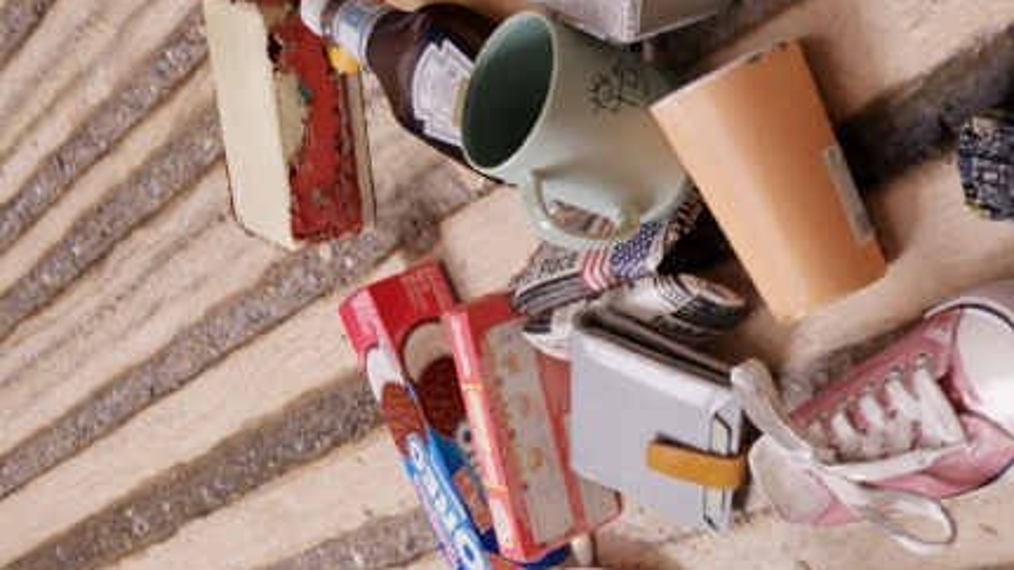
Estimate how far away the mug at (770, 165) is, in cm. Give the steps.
Edges: (721, 67), (838, 302)
Actual size: about 12.5 cm
Size in the image = sqrt((838 - 721)^2 + (302 - 67)^2) = 263 px
Focal length: about 2160 px
Distance from the camera = focal length * actual size / size in the image = 2160 * 12.5 / 263 = 102.7 cm
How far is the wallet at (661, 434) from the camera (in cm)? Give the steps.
Edges: (574, 314), (726, 528)
Actual size: about 14.1 cm
Size in the image = sqrt((726 - 574)^2 + (528 - 314)^2) = 262 px
Distance from the camera = focal length * actual size / size in the image = 2160 * 14.1 / 262 = 116.2 cm
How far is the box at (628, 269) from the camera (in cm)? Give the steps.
Edges: (523, 322), (728, 248)
Actual size: about 11.8 cm
Size in the image = sqrt((728 - 523)^2 + (322 - 248)^2) = 218 px
Distance from the camera = focal length * actual size / size in the image = 2160 * 11.8 / 218 = 116.9 cm
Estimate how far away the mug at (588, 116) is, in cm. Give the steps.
Edges: (568, 24), (568, 249)
Actual size: about 11.2 cm
Size in the image = 249 - 24 = 225 px
Distance from the camera = focal length * actual size / size in the image = 2160 * 11.2 / 225 = 107.5 cm
